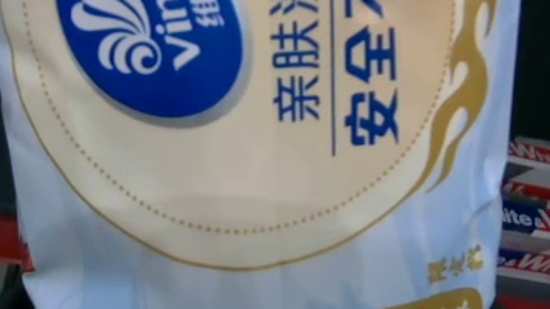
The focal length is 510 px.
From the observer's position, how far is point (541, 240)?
397mm

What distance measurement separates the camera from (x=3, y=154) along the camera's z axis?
0.397 meters

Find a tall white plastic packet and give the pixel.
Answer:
[224, 183]

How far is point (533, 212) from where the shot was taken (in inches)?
16.16

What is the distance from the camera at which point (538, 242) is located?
1.305 ft

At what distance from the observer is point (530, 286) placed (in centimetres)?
42.5
